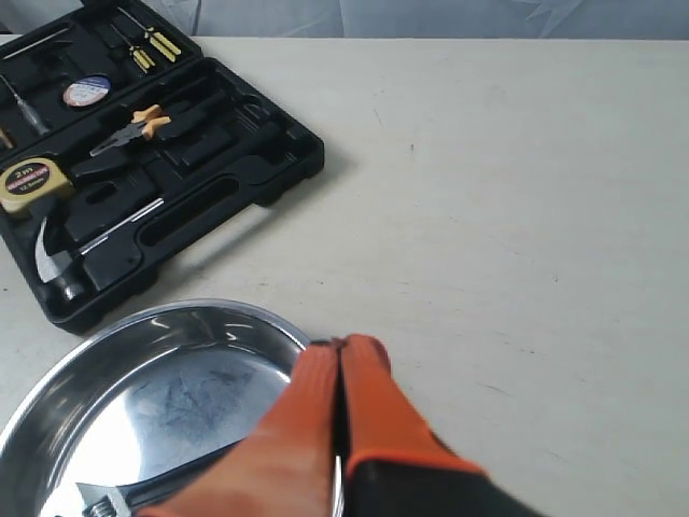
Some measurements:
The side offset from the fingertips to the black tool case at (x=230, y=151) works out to 10 cm to the left.
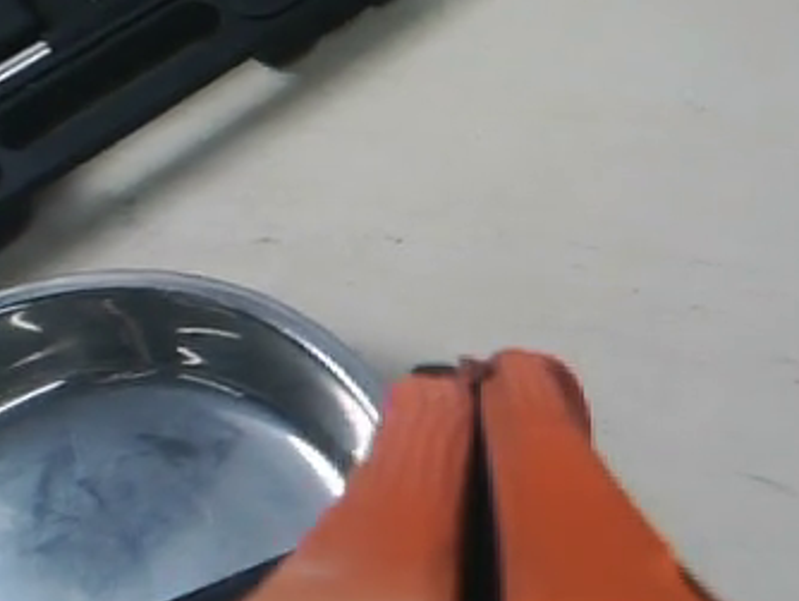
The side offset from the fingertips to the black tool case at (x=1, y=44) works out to 18 cm to the left.
